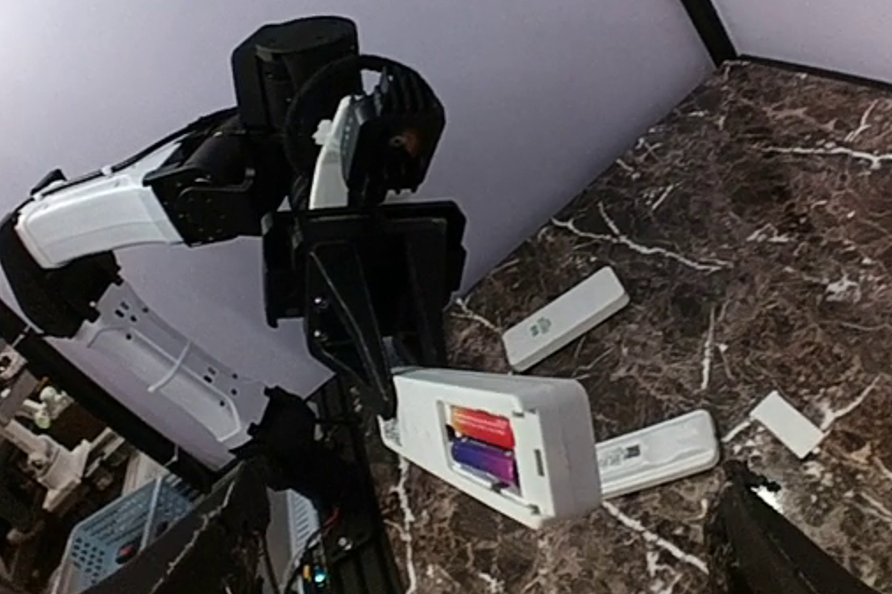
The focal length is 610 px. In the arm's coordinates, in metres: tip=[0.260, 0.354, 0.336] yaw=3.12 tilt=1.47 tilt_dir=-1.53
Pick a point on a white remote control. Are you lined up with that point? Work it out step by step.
White remote control: at (674, 448)
Going straight down, the gripper lands: below the image
Error right in the image ≈ -0.035 m
Error up in the image ≈ 0.203 m
Image right, in the arm's axes = (cos(yaw), sin(yaw)) = (cos(3.12), sin(3.12)) = (-1.000, 0.022)
Image up, in the arm's axes = (-sin(yaw), cos(yaw)) = (-0.022, -1.000)
Move = error right × image right + error up × image up = -0.035 × (-1.000, 0.022) + 0.203 × (-0.022, -1.000) = (0.031, -0.204) m
Goal = tip + move = (0.260, 0.354) + (0.031, -0.204) = (0.291, 0.150) m
Distance to move = √(0.031² + (-0.204)²) = 0.206 m
Lined up (within 0.02 m)? 0.206 ≥ 0.02, so no
